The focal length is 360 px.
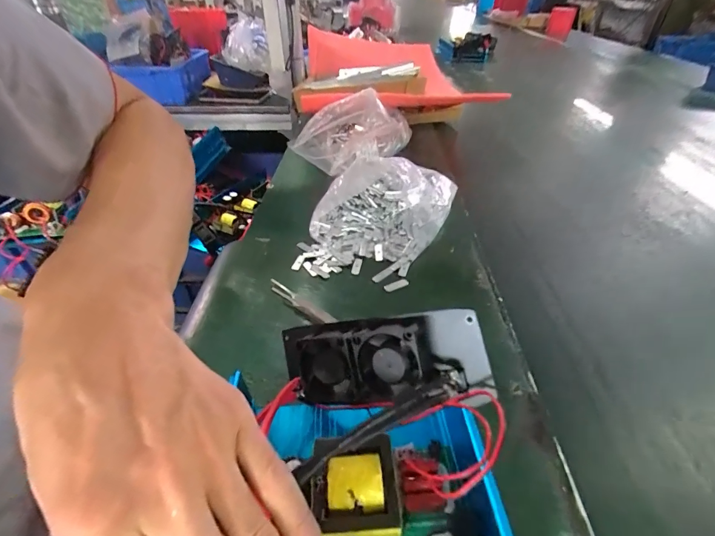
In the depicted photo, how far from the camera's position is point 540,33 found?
1.895 m

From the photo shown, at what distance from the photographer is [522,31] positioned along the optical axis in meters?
2.021

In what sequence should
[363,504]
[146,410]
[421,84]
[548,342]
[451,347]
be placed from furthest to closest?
[548,342] > [421,84] > [451,347] > [363,504] > [146,410]

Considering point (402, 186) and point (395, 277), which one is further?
point (402, 186)

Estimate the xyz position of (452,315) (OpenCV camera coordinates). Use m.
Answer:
(0.054, 0.027, 0.205)

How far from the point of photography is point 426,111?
0.770 m

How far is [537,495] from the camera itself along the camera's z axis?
219 millimetres

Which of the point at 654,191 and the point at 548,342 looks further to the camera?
the point at 548,342

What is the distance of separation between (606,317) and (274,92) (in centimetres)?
123.2

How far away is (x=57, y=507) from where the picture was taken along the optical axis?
4.43 inches

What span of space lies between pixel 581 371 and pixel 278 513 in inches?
61.15

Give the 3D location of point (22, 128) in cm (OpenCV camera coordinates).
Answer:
(-18.5, -7.7, 20.1)

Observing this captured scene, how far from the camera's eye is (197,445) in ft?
0.448

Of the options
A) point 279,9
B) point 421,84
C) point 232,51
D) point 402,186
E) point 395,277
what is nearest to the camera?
point 395,277

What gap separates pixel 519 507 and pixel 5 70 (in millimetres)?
372

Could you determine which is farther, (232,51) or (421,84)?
(232,51)

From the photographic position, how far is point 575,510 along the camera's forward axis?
0.219m

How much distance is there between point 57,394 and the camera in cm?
13.3

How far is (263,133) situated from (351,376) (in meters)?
0.862

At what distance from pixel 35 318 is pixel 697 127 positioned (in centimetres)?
131.7

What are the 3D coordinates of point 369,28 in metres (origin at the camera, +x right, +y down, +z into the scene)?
(0.043, -0.879, 1.331)

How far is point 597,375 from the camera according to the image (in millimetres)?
1339

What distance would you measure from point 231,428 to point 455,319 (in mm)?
126
